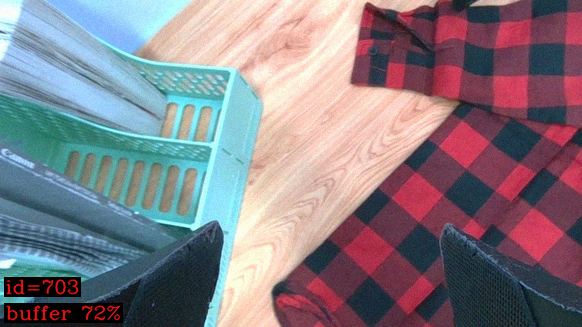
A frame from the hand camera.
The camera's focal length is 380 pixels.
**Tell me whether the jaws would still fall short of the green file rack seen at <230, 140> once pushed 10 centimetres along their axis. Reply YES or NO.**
YES

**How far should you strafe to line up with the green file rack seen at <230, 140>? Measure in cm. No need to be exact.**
11 left

